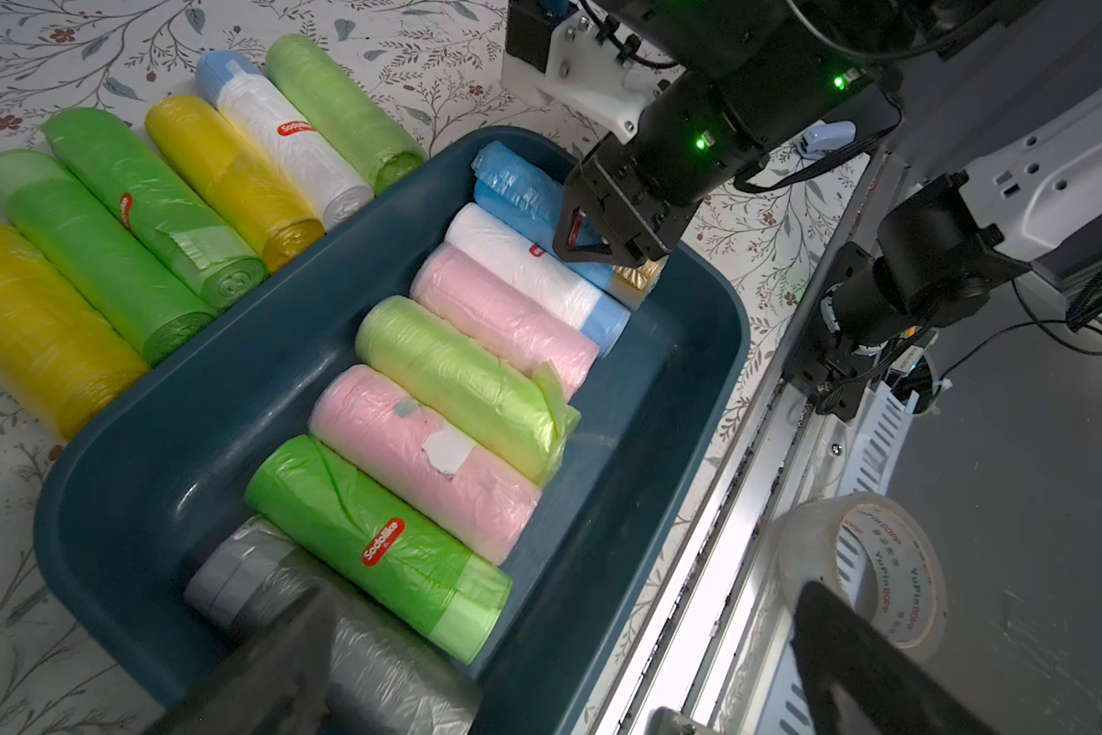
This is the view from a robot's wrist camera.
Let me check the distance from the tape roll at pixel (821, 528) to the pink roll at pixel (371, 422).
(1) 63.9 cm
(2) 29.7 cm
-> 2
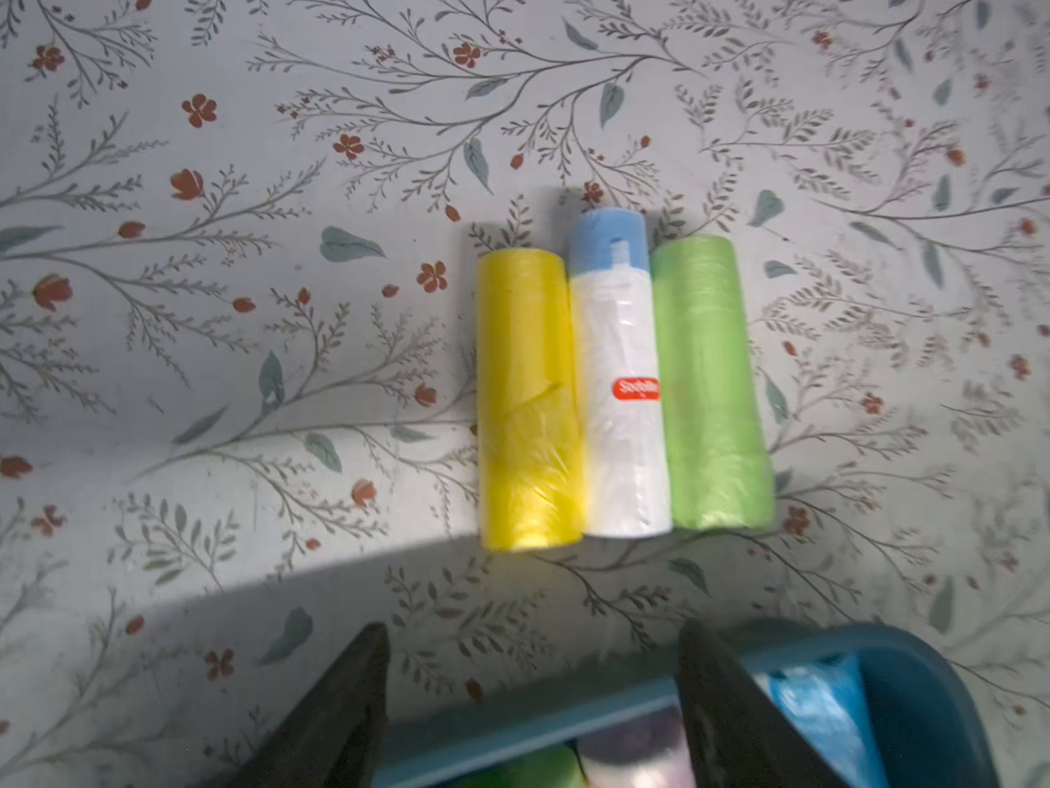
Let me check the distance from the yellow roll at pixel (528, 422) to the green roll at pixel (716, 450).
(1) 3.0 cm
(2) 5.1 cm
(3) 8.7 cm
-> 3
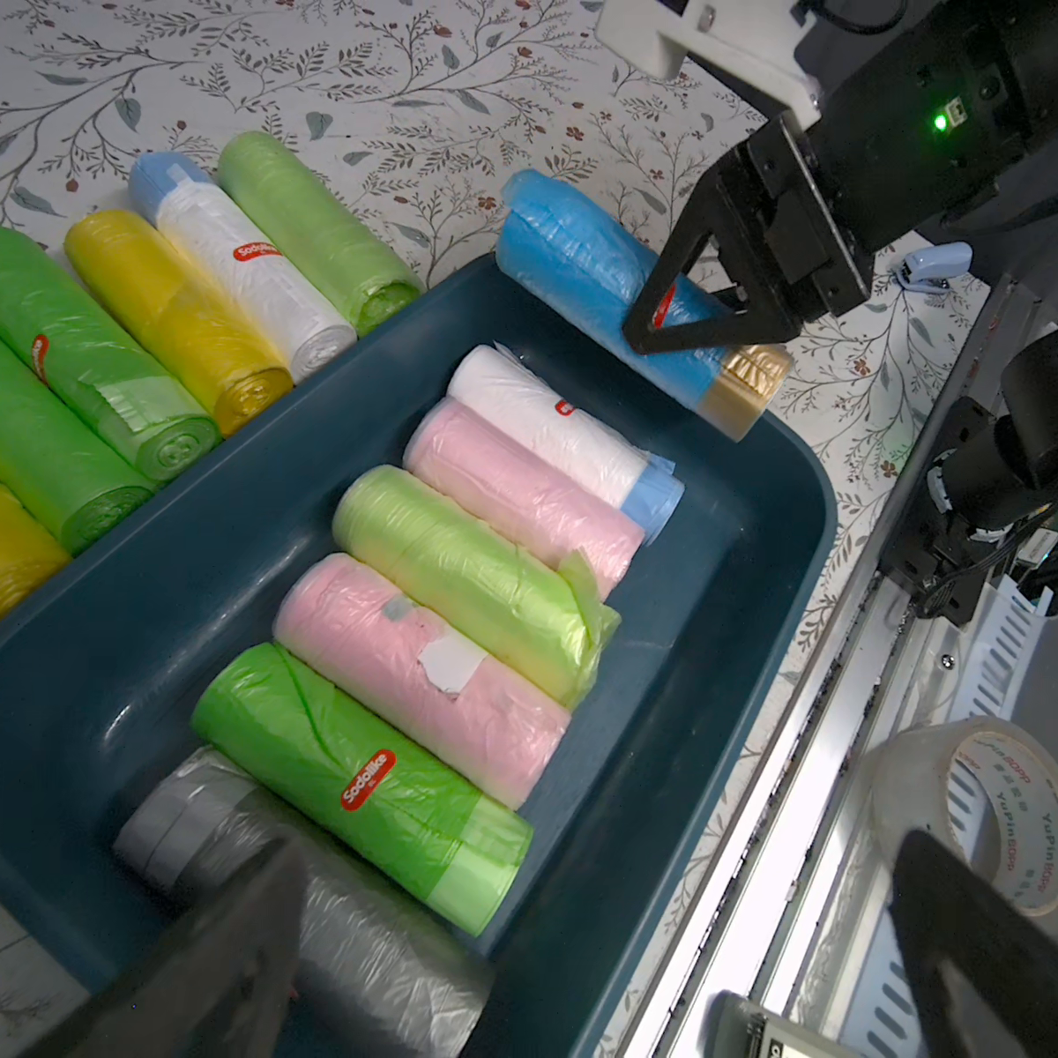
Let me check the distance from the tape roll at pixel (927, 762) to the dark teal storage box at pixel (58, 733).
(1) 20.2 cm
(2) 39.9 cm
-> 2
